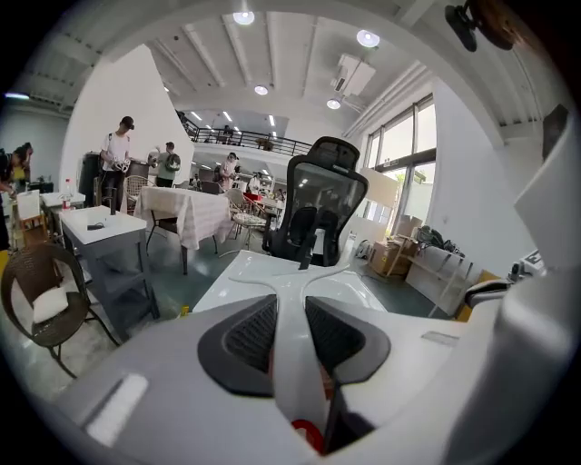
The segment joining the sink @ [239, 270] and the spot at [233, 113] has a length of 7.32 m.
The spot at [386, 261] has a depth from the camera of 2.02 m.
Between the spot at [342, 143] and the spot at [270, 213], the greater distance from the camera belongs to the spot at [270, 213].
